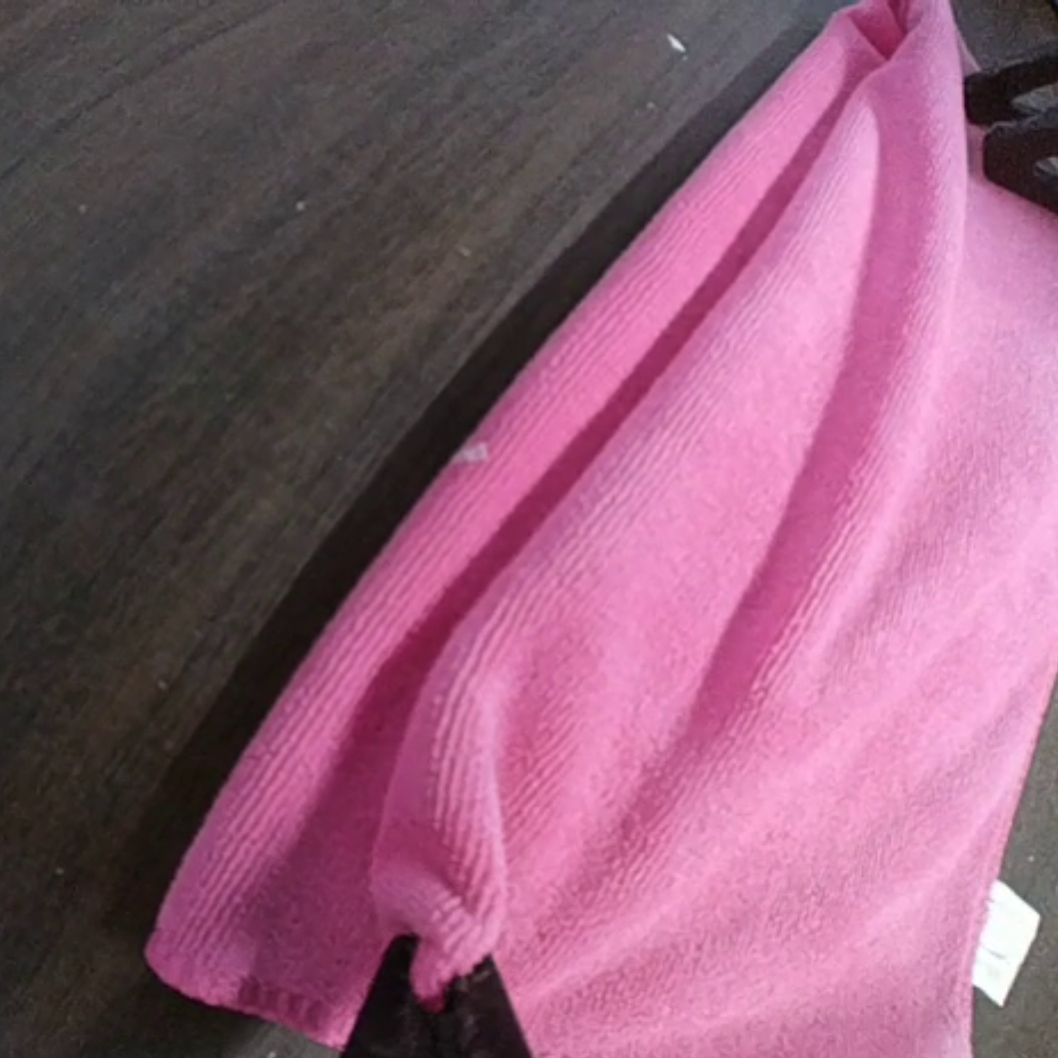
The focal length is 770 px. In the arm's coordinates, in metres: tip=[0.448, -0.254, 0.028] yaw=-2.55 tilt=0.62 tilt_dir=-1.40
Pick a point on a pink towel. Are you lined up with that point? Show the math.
Pink towel: at (666, 720)
Going straight down, the gripper lands at: (405, 929)
Error right in the image ≈ 0.038 m
Error up in the image ≈ 0.033 m
Image right, in the arm's axes = (cos(yaw), sin(yaw)) = (cos(-2.55), sin(-2.55)) = (-0.830, -0.558)
Image up, in the arm's axes = (-sin(yaw), cos(yaw)) = (0.558, -0.830)
Move = error right × image right + error up × image up = 0.038 × (-0.830, -0.558) + 0.033 × (0.558, -0.830) = (-0.013, -0.049) m
Target = tip + move = (0.448, -0.254) + (-0.013, -0.049) = (0.435, -0.303) m
Length of the move = √((-0.013)² + (-0.049)²) = 0.051 m
Lined up (within 0.02 m)? 0.051 ≥ 0.02, so no
